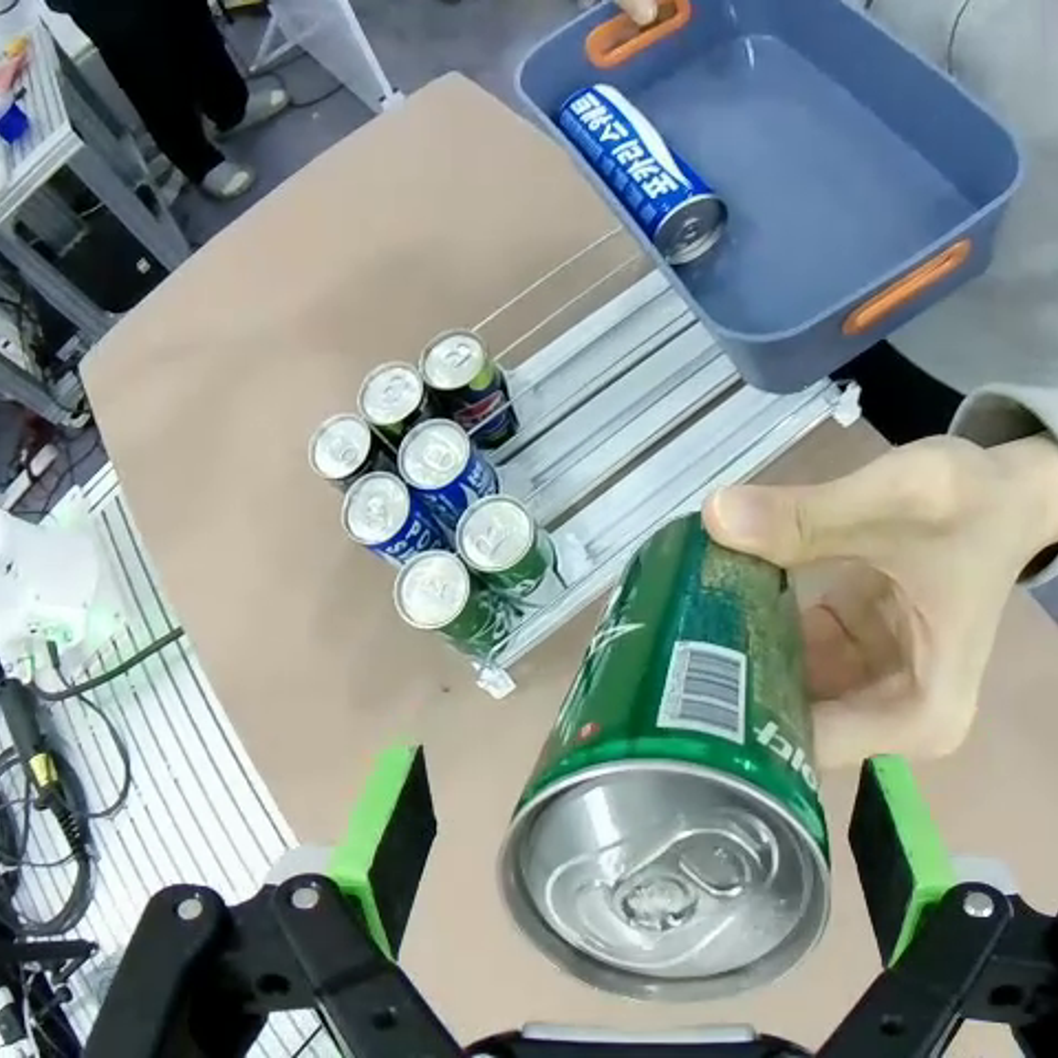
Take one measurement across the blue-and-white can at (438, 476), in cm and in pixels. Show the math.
Real span ≈ 4.9 cm
Endpoints: (418, 494), (473, 447)
Span in pixels = √((473 − 418)² + (494 − 447)²) = 72 px
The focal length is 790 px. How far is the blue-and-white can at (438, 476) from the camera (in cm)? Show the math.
Depth = focal length × real span ÷ span in pixels = 790 × 4.9 ÷ 72 = 53.8 cm
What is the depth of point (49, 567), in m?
0.762
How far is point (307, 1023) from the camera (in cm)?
67.2
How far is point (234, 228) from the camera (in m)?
0.808
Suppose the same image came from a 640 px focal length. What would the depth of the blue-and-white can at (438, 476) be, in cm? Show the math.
Depth = focal length × real span ÷ span in pixels = 640 × 4.9 ÷ 72 = 43.6 cm
